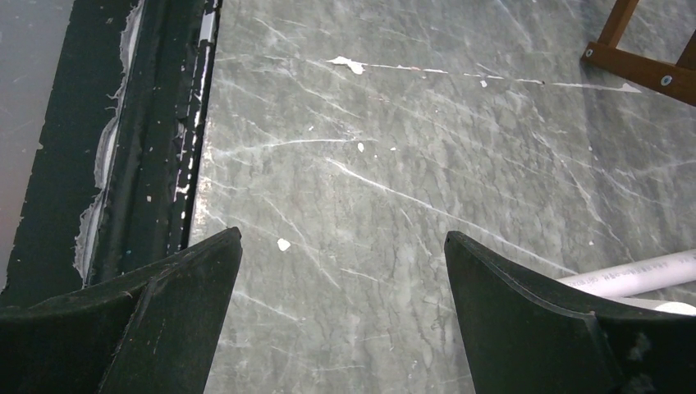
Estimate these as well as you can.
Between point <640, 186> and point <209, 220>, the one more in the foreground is point <209, 220>.
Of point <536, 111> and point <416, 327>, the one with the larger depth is point <536, 111>.
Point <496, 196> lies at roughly three hundred nineteen millimetres from the camera.
